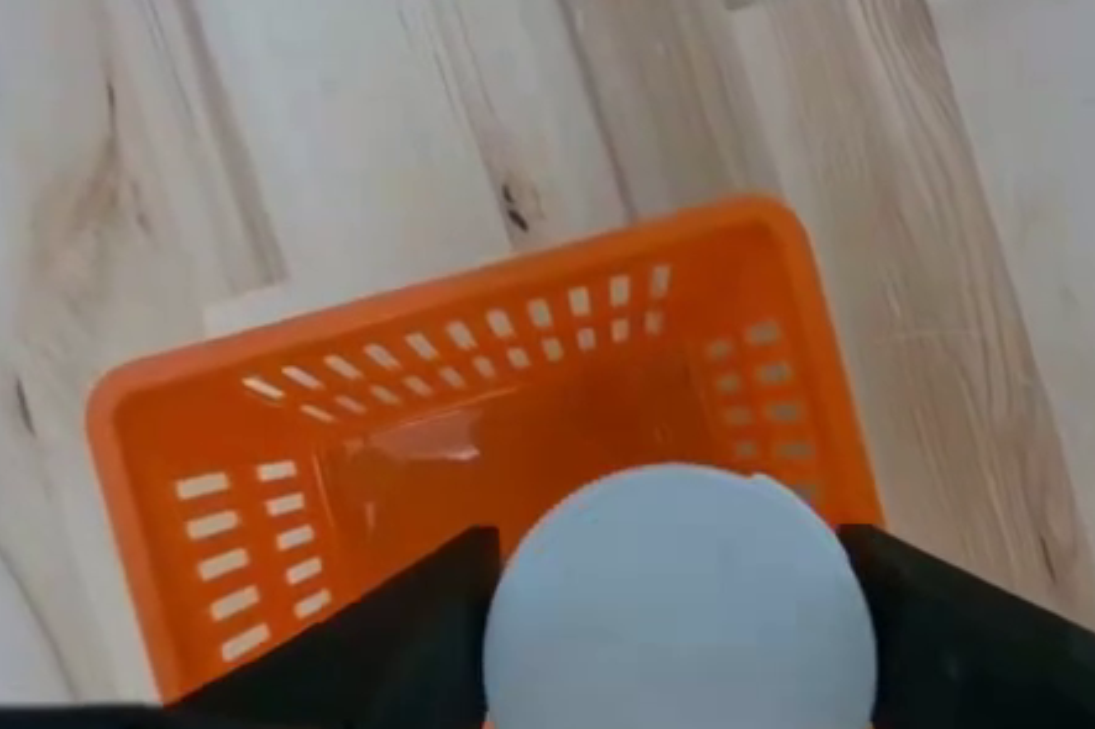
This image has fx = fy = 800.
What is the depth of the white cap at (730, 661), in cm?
7.9
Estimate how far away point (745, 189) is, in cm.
17.7
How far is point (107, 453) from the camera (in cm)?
12.2
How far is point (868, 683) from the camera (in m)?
0.079
